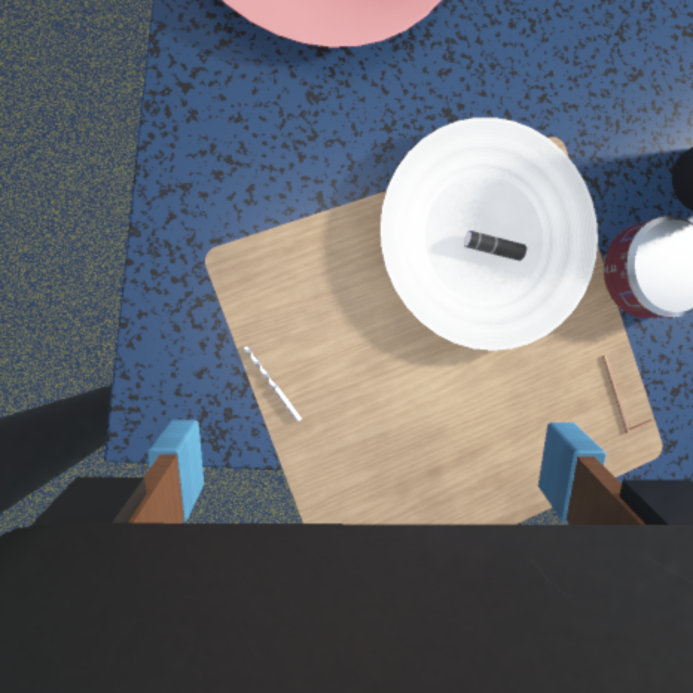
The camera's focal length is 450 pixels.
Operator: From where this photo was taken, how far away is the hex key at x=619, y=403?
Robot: The depth is 40.6 cm.
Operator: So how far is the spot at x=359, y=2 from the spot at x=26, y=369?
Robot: Looks like 104.5 cm.
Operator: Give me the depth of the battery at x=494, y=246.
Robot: The camera is 36.6 cm from the battery at x=494, y=246.
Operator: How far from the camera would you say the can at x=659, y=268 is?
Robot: The can at x=659, y=268 sits about 37.3 cm away.
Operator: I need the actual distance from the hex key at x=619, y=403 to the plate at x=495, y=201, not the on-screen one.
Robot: Roughly 21.1 cm in a straight line.
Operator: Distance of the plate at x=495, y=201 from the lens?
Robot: Its depth is about 38.1 cm.
